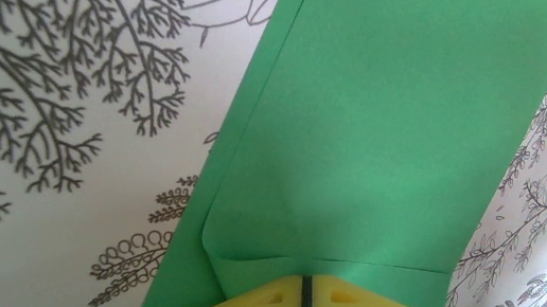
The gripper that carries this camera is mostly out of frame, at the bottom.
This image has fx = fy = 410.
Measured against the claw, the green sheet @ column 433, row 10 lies right.
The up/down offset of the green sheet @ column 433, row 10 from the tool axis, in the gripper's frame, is 5.9 centimeters up.
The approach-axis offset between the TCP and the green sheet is 2.4 centimeters.
